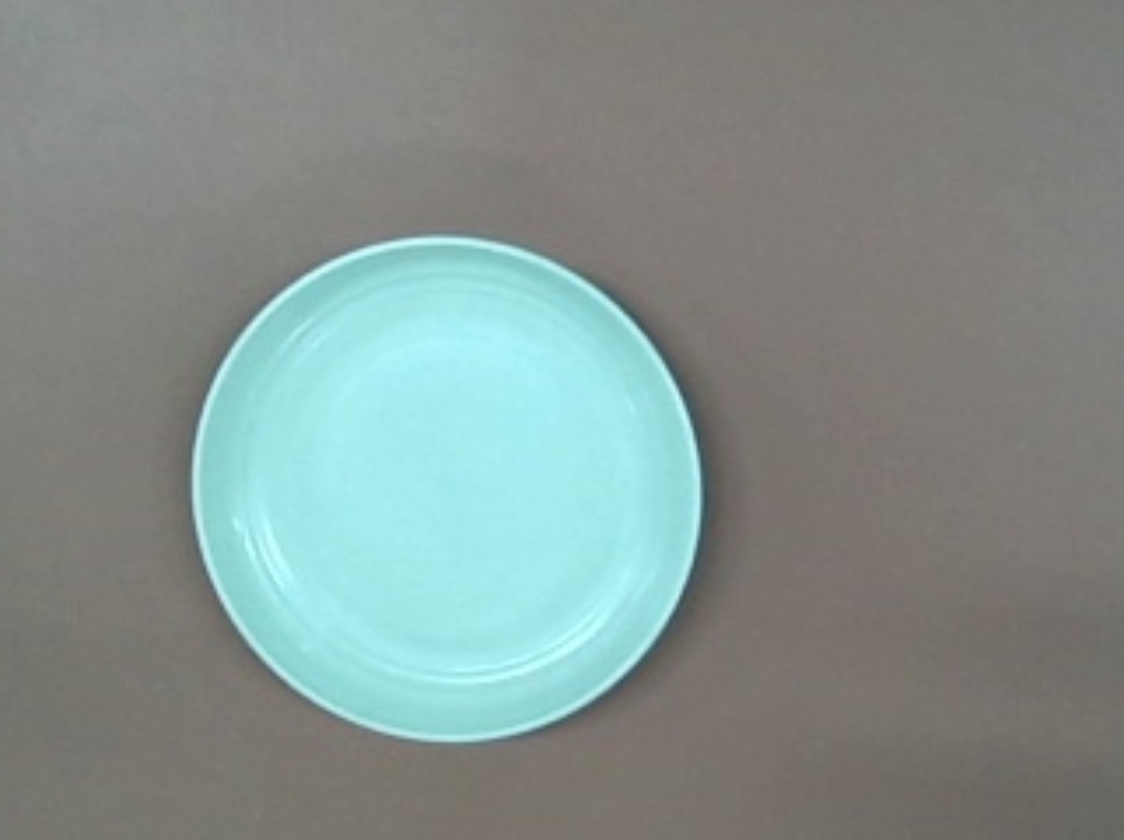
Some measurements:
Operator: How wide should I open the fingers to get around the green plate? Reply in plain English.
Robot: Approximately 201 millimetres.
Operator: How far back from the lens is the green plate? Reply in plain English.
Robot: Somewhere near 546 millimetres.
